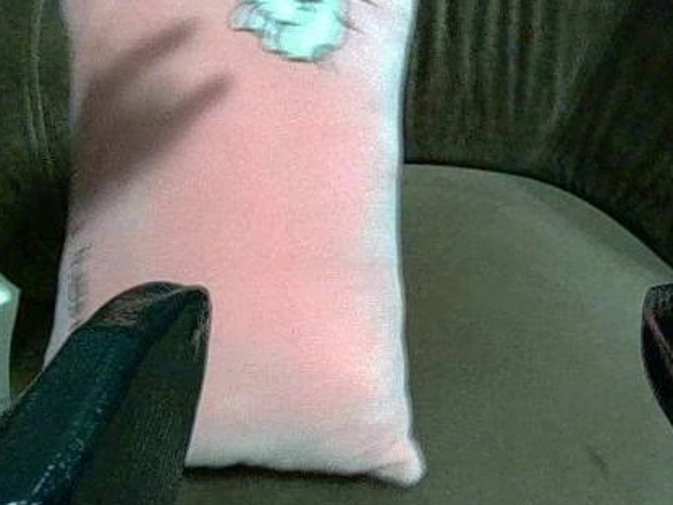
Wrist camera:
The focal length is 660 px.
Next: the spot at [523, 322] or the spot at [314, 285], which is closer to the camera?
(a) the spot at [523, 322]
(b) the spot at [314, 285]
Answer:
b
How far does the camera sit from the spot at [398, 86]?
(a) 782 mm
(b) 505 mm
Answer:
b
What's the camera depth reading for the spot at [157, 340]?
(a) 81 mm
(b) 41 mm
(c) 319 mm
(d) 161 mm
Answer:
a
How do the spot at [71, 292] and the spot at [434, 130] compare, which is closer to the camera?
(a) the spot at [434, 130]
(b) the spot at [71, 292]
Answer:
b
Tell me how far into the scene the spot at [245, 227] sits, measured from the camera.
(a) 457 mm
(b) 949 mm
Answer:
a
what is distance between the spot at [71, 292] and the spot at [157, 340]
(a) 435 mm
(b) 294 mm
Answer:
a
